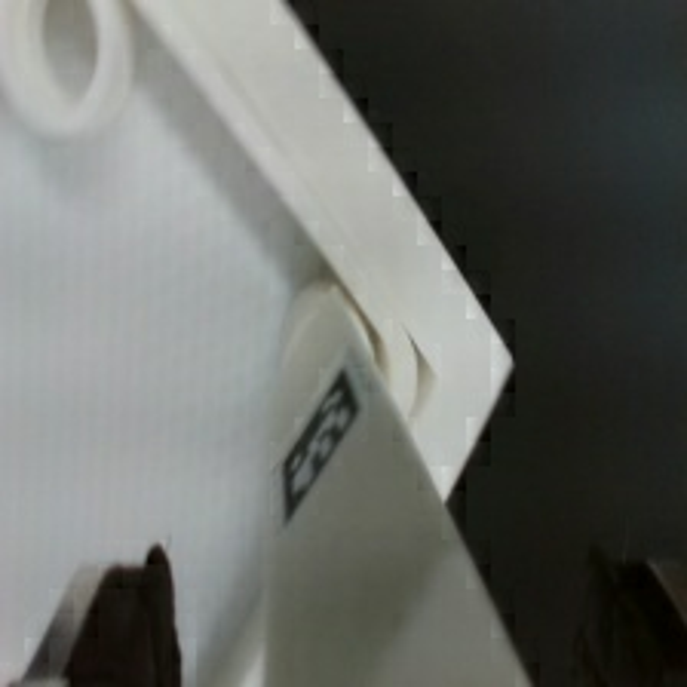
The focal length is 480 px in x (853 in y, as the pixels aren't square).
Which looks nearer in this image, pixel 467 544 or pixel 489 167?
pixel 489 167

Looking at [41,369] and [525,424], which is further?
[525,424]

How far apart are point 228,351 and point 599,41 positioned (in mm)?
158

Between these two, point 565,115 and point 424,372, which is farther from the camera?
point 565,115

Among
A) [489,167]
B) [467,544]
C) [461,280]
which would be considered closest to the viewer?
[461,280]

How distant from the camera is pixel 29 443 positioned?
0.180m

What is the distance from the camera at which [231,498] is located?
0.634ft

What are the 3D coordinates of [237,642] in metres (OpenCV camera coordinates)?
(-0.045, 0.070, 0.199)

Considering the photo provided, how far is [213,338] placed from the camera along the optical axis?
0.184 metres

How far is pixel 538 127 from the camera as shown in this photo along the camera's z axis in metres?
0.189

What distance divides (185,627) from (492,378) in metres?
0.134

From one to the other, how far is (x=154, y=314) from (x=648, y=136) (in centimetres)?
19.7

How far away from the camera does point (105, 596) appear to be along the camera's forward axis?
2.83 inches

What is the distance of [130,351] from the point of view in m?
0.180

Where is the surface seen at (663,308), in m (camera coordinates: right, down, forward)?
(0.134, -0.007, 0.207)

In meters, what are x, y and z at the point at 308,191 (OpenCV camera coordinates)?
(-0.013, -0.026, 0.154)

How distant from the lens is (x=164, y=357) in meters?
0.182

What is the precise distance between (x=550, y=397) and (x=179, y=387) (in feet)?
0.497

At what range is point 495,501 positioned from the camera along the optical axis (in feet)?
0.687

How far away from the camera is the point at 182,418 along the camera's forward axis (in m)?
0.187

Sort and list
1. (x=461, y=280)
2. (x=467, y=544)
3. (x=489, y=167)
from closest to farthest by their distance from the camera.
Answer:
(x=461, y=280)
(x=489, y=167)
(x=467, y=544)

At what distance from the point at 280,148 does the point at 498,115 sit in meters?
0.088

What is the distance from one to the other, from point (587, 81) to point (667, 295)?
0.065 meters
